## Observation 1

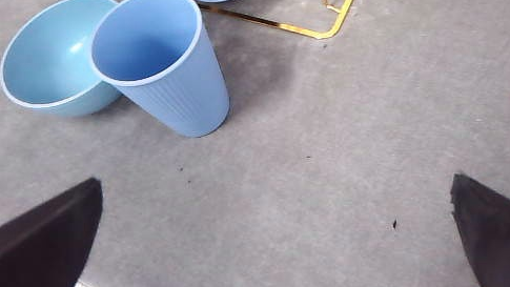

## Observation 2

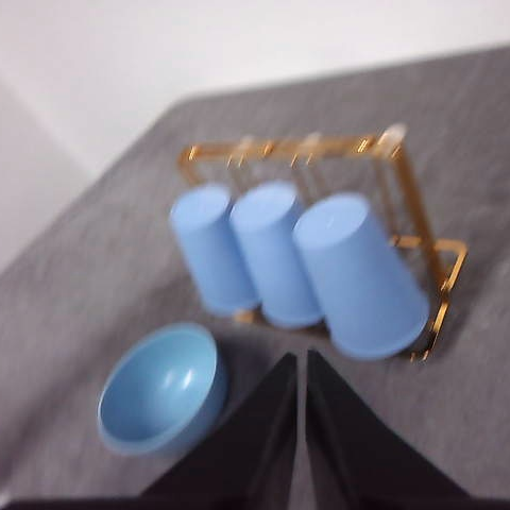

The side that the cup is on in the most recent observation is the right.
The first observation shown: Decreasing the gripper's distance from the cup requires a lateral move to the left.
